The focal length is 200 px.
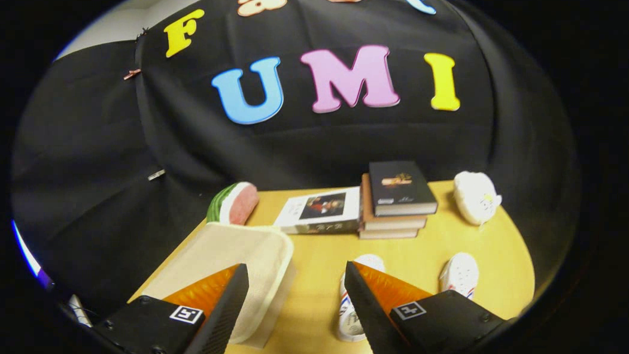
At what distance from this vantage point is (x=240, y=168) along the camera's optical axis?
36.90 inches

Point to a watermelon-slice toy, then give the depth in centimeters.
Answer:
(234, 202), 62.9 centimeters

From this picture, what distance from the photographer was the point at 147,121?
0.800 m

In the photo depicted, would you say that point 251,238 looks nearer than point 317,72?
Yes

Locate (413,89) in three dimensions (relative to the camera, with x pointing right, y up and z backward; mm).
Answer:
(430, 429, -682)

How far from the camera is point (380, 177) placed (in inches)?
23.91

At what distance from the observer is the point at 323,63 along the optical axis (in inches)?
26.99

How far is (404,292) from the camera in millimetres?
88

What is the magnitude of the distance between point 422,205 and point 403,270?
189 millimetres

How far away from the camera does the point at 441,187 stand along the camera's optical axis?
0.684m

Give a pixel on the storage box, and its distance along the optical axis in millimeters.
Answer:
[246,244], 339 millimeters

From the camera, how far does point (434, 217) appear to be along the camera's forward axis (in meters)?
0.539

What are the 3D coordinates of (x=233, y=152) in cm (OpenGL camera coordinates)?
(-39.8, 14.4, -91.1)

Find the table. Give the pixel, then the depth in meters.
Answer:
(316, 328), 0.279 meters

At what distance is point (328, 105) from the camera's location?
2.545ft

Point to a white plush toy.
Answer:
(475,197)

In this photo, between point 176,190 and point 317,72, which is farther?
point 176,190

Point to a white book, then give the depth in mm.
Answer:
(322, 210), 594 mm

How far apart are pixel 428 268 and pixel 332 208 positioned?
34.2cm

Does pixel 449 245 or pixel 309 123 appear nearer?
pixel 449 245

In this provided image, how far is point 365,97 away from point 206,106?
76.2 centimetres

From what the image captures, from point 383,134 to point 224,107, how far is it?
0.751 m
